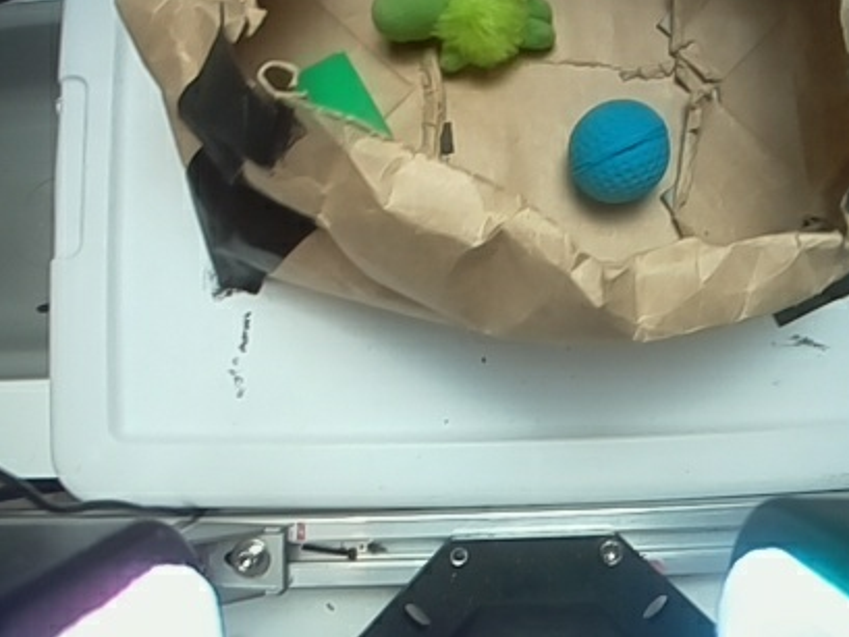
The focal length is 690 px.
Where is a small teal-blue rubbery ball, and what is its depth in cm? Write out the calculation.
Location: (617, 142)
Edge pixels: (619, 100), (619, 202)
Span in pixels = 202 - 100 = 102 px
True span ≈ 3.9 cm
Distance = focal length * true span / span in pixels = 690 * 3.9 / 102 = 26.4 cm
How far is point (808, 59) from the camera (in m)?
0.29
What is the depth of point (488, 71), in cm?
30.0
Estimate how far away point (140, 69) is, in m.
0.30
